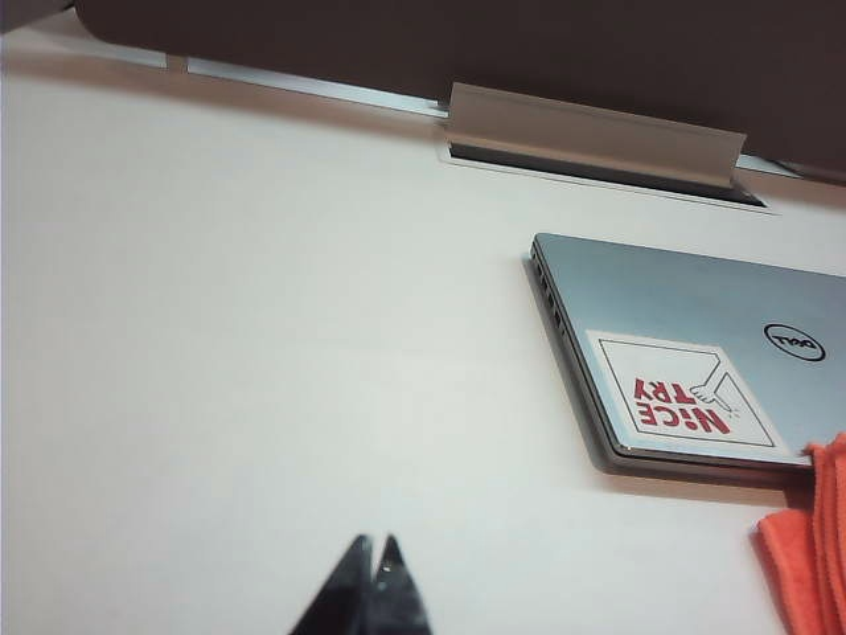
Q: To open up the sideways distance to the laptop, should the arm shift right or left as seen by the wrist camera?
A: Left.
Q: For someone standing in front of the camera and facing it, is the laptop to their left or right?
A: Left.
